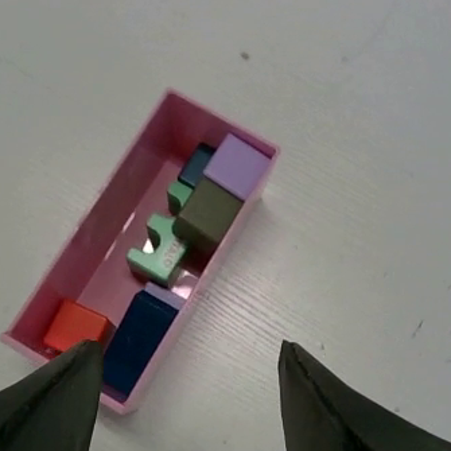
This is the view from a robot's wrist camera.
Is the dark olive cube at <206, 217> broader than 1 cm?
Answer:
Yes.
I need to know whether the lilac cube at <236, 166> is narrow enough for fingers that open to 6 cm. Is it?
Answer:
Yes.
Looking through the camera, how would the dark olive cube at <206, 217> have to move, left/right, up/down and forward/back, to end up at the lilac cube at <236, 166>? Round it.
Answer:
2 cm right, 3 cm up, 1 cm forward.
